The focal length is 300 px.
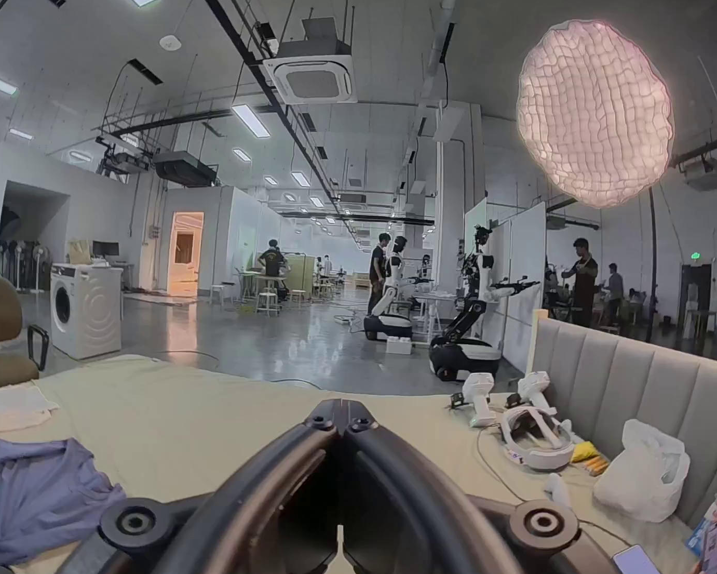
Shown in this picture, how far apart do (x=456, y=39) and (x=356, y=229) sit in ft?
16.868

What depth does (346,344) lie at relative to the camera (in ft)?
13.146

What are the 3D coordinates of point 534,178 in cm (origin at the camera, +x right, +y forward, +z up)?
(478.8, 671.1, 285.6)

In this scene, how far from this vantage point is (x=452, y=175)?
5.913m

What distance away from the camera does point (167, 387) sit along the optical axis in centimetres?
94.2

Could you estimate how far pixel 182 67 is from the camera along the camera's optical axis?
426.1 cm

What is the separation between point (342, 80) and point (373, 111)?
3961 mm

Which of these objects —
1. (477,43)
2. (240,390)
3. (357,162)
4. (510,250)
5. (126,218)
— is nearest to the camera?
(240,390)

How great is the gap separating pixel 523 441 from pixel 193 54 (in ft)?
23.175

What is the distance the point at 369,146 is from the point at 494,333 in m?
6.236

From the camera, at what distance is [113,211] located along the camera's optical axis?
550.6 centimetres

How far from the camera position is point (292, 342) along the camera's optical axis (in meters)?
3.862

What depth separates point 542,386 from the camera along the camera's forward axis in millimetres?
922

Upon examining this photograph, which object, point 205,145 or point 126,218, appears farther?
point 205,145

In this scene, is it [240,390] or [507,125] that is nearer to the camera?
[240,390]

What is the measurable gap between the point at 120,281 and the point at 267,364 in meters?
1.707

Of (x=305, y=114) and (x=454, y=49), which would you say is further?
(x=305, y=114)

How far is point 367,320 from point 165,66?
660.3 centimetres

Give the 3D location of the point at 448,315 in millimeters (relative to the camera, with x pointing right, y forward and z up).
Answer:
(1423, 4502, -447)

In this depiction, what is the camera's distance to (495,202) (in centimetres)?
702.2

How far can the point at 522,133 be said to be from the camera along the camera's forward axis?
125.3 centimetres

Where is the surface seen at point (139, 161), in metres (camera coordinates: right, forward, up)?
(-5.485, 5.577, 3.115)

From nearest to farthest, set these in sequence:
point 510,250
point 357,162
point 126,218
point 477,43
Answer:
1. point 510,250
2. point 477,43
3. point 126,218
4. point 357,162
